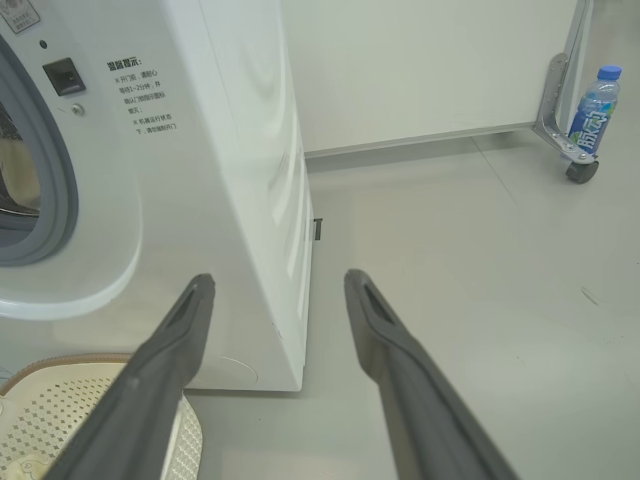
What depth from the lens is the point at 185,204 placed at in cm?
25.2

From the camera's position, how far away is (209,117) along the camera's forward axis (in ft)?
0.70

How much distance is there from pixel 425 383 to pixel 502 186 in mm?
860

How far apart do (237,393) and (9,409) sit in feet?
1.08

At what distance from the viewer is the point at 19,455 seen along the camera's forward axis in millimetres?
409

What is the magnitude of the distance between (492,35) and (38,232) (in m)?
0.89

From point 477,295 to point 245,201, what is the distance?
1.609ft

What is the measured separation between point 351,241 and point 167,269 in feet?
1.60

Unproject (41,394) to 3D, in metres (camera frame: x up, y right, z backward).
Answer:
(-0.238, -0.423, -0.444)

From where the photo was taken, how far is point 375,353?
8.5 cm

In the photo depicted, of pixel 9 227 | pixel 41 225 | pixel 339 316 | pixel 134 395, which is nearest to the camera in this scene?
pixel 134 395

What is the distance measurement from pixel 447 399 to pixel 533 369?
1.777 feet

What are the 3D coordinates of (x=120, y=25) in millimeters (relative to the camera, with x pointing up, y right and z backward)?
(122, -112, -169)

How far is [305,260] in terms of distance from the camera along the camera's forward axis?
1.995 ft

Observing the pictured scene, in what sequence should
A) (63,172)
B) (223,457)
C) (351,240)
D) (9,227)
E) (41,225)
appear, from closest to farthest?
1. (63,172)
2. (41,225)
3. (9,227)
4. (223,457)
5. (351,240)

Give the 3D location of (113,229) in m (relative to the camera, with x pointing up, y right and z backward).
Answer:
(0.011, -0.201, -0.298)

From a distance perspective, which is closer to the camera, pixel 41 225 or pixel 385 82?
pixel 41 225

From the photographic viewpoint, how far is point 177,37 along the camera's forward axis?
6.99 inches

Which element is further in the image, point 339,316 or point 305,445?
point 339,316

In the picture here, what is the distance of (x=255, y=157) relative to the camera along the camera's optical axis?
0.32m

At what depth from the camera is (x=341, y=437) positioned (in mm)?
454

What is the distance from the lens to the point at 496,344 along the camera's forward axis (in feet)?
1.76

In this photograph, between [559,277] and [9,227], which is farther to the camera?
[559,277]
